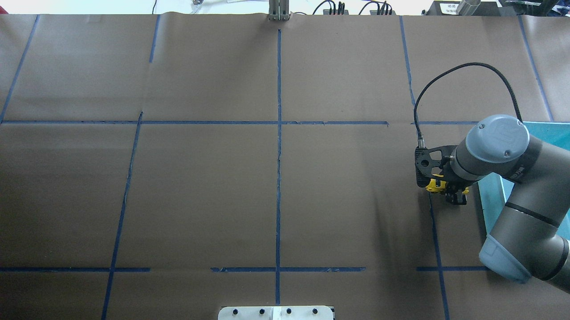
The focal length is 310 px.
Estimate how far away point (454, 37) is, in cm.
101.9
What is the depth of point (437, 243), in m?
0.785
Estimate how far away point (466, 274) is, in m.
0.759
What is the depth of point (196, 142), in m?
0.876
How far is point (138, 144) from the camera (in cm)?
86.5
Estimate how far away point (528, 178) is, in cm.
48.4
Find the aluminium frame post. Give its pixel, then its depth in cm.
(279, 10), 99.1 cm
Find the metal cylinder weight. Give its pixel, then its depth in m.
(465, 7), 1.080 m
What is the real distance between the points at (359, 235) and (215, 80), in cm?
61.1
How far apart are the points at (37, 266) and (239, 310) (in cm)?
50.5
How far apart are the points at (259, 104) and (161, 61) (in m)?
0.345
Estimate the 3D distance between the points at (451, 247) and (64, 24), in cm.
134.5
